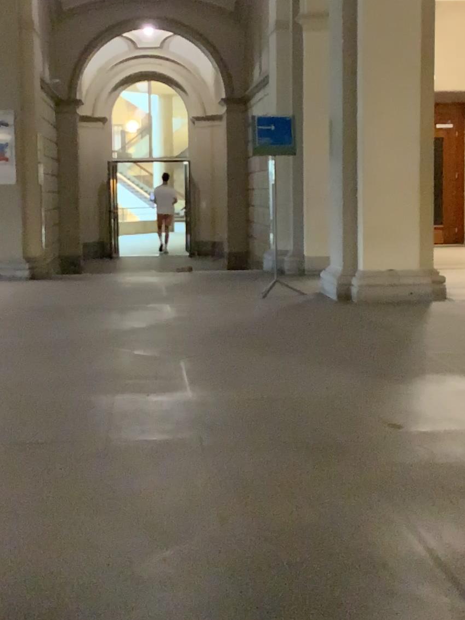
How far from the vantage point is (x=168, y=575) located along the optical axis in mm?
2497

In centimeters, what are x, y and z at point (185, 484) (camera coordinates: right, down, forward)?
(-17, 63, 322)

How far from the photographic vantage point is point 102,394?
14.9 ft

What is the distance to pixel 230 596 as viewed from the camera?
2375mm

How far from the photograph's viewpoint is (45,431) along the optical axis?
12.8 ft

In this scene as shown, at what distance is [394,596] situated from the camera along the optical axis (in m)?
2.38

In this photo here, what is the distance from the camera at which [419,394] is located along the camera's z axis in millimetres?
4510

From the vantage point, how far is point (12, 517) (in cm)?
292

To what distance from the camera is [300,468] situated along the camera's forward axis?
340cm

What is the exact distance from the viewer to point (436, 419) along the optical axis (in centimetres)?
407
